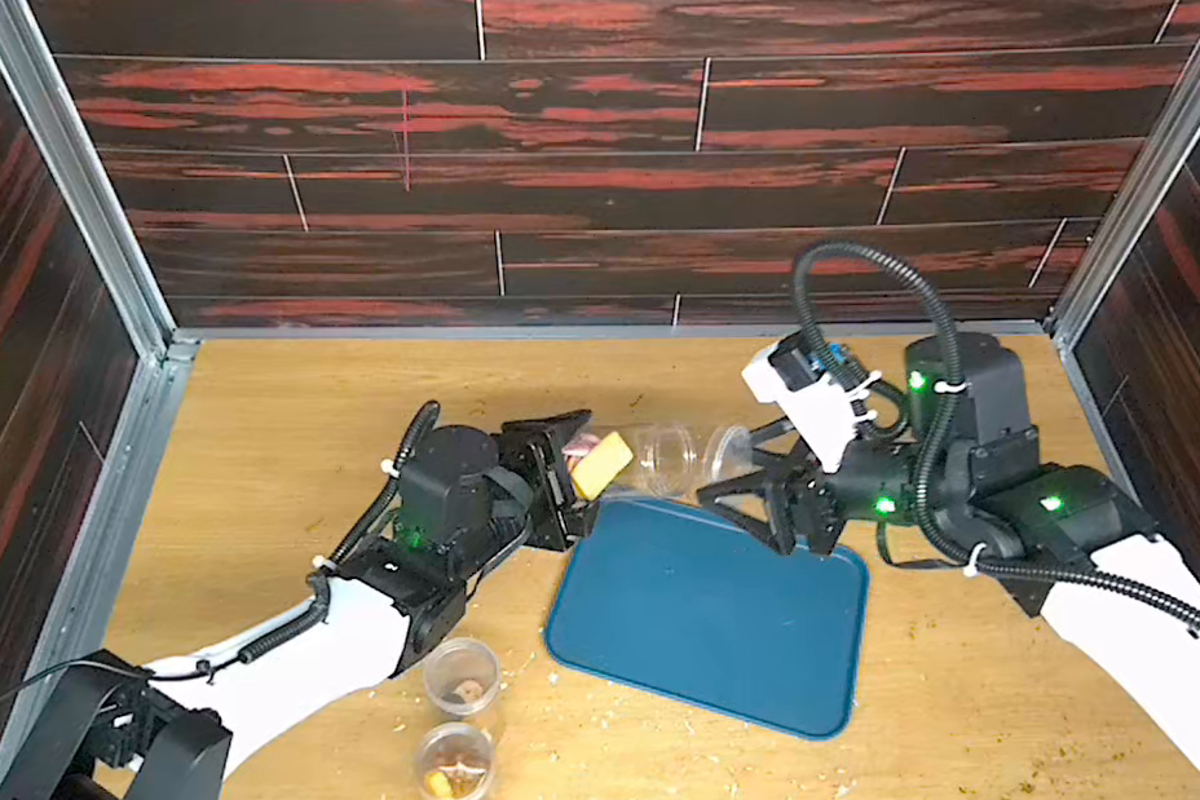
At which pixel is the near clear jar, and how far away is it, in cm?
(457, 764), 79.1 cm
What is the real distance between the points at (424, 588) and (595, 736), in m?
0.324
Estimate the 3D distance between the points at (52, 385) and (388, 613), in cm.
62.4
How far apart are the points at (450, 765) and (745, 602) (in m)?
0.346
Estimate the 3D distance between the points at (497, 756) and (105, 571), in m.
0.484
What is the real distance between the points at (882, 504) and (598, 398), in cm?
55.1
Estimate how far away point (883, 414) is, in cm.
63.7
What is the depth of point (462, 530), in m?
0.677
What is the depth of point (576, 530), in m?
0.799
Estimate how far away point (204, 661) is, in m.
0.502
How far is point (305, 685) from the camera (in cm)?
54.7
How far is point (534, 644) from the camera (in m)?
0.953
